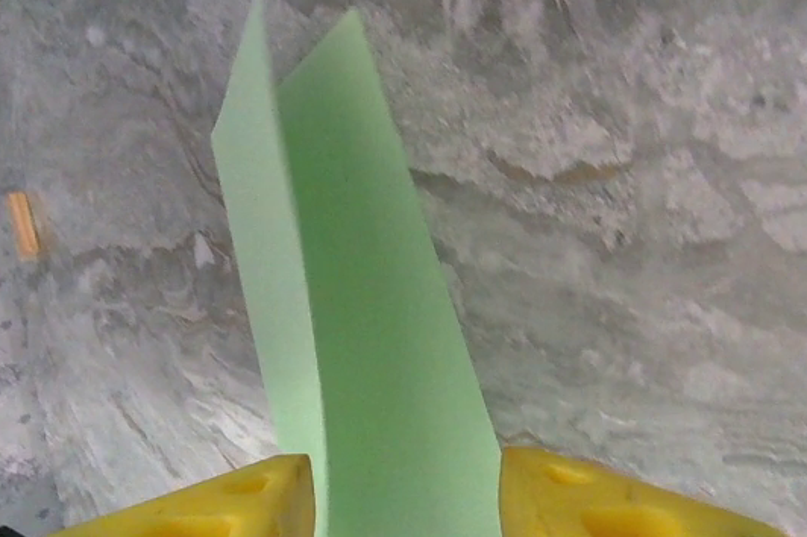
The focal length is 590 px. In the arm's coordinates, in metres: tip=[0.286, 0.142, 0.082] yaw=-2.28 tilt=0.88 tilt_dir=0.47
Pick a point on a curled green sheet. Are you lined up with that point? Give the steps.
Curled green sheet: pixel (370, 379)
Spot straight below the gripper: (625, 375)
Gap right in the image ~ -0.092 m
Gap up in the image ~ -0.023 m
Image right, in the arm's axes = (cos(yaw), sin(yaw)) = (cos(-2.28), sin(-2.28)) = (-0.651, -0.759)
Image up, in the arm's axes = (-sin(yaw), cos(yaw)) = (0.759, -0.651)
Move = gap right * image right + gap up * image up = -0.092 * (-0.651, -0.759) + (-0.023) * (0.759, -0.651) = (0.042, 0.085) m
New position = tip + move = (0.286, 0.142) + (0.042, 0.085) = (0.328, 0.227) m
Distance to move = sqrt(0.042**2 + 0.085**2) = 0.095 m
Lined up (within 0.02 m)? 0.095 >= 0.02, so no
